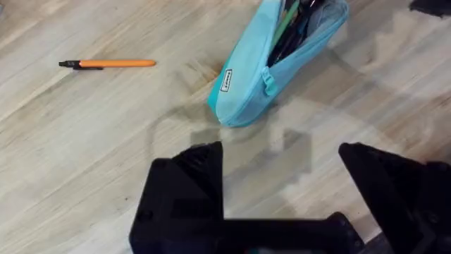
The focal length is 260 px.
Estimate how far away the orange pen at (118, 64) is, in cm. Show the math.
Actual span ≈ 14.7 cm
Edge pixels: (59, 65), (155, 64)
Apparent span = √((155 − 59)² + (65 − 64)²) = 96 px
Distance = focal length × actual span / apparent span = 260 × 14.7 / 96 = 39.8 cm
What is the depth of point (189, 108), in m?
0.406
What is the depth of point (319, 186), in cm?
41.3
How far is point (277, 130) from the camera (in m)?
0.411
